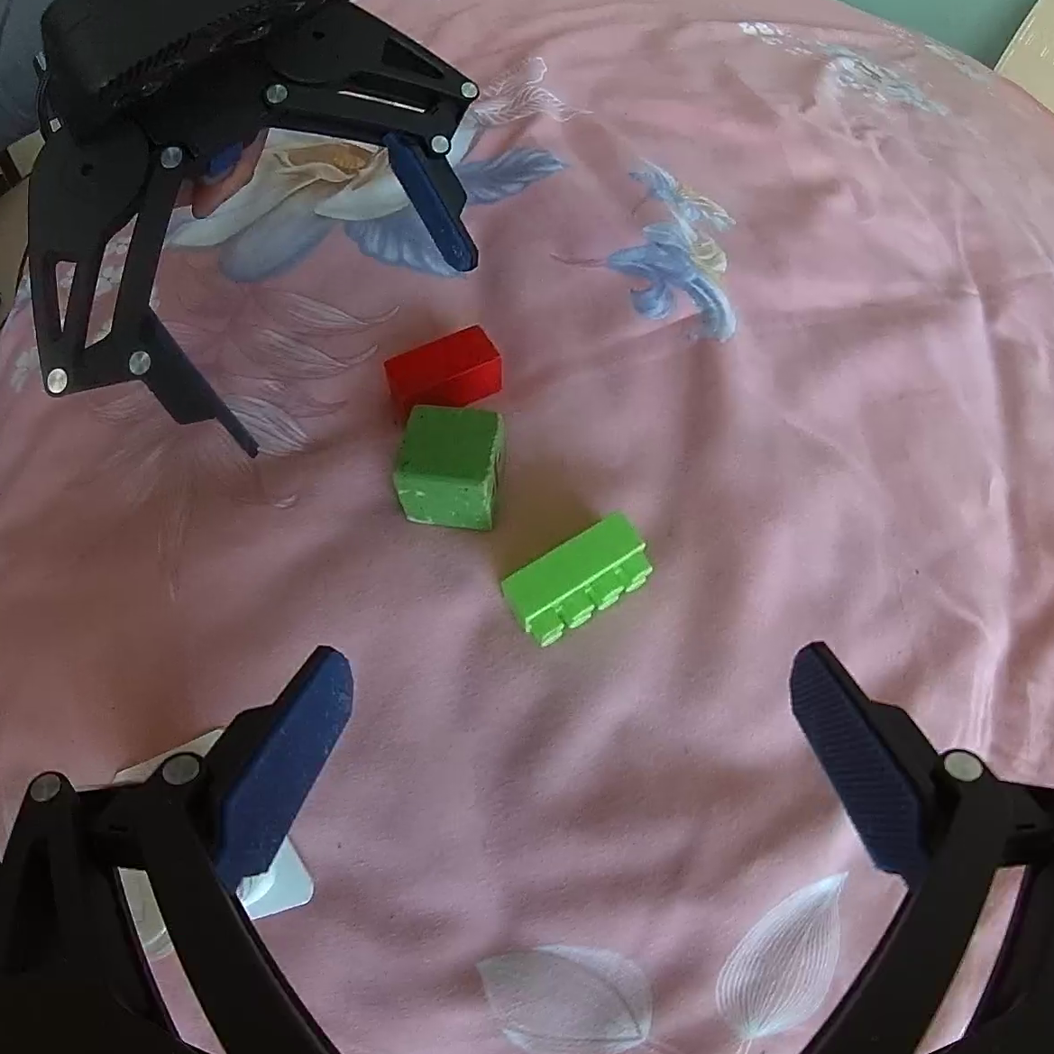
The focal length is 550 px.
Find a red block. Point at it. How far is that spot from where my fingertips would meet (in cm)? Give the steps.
Where the fingertips would meet: pixel (573, 654), depth ≈ 12.9 cm
Red block: pixel (457, 368), depth ≈ 19.0 cm
Ahead = object depth - fingertip depth = 19.0 - 12.9 = 6.1 cm
Right of the fingertips ≈ -4.1 cm
Down from the fingertips ≈ -8.4 cm
Straight-line distance = sqrt(ahead^2 + right^2 + down^2) = sqrt(6.1^2 + (-4.1)^2 + (-8.4)^2) = 11.2 cm
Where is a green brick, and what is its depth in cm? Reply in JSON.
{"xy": [447, 466], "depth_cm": 16.2}
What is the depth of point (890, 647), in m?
0.173
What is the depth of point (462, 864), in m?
0.137
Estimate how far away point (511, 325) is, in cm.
21.6
